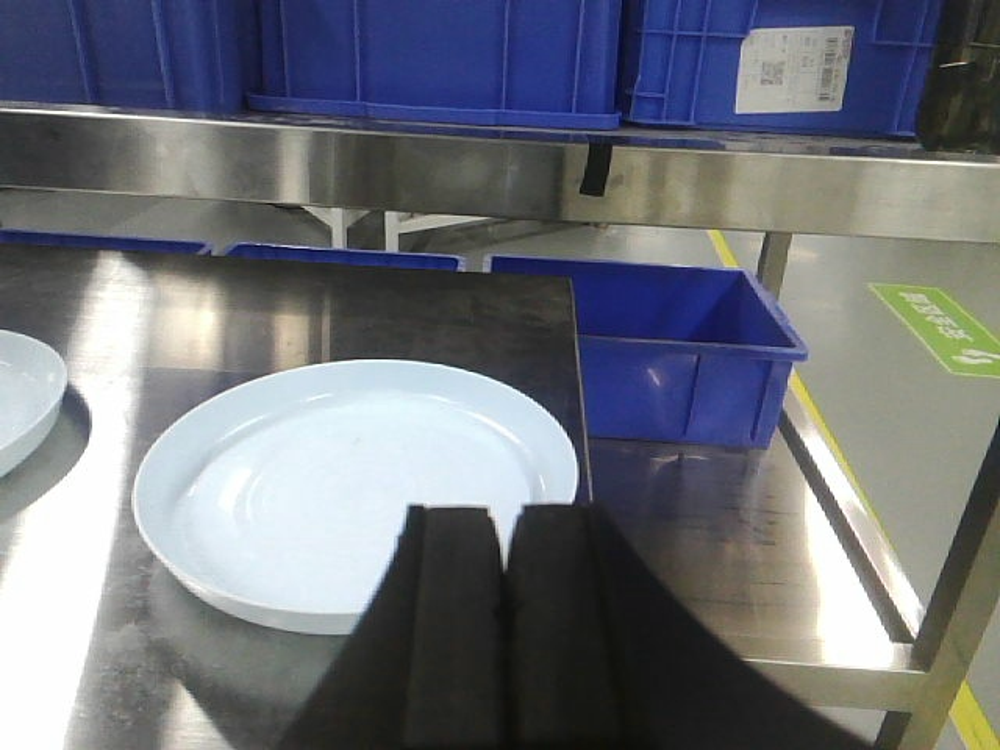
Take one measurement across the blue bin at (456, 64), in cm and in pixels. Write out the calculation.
Physical span ≈ 33.6 cm
Endpoints: (264, 64), (616, 64)
Span in the image = 616 − 264 = 352 px
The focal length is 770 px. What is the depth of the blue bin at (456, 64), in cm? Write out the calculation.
Depth = focal length × physical span / span in the image = 770 × 33.6 / 352 = 73.5 cm
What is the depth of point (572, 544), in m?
0.104
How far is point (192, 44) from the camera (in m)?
0.641
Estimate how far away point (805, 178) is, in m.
0.559
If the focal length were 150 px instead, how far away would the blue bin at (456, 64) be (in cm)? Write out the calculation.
Depth = focal length × physical span / span in the image = 150 × 33.6 / 352 = 14.3 cm
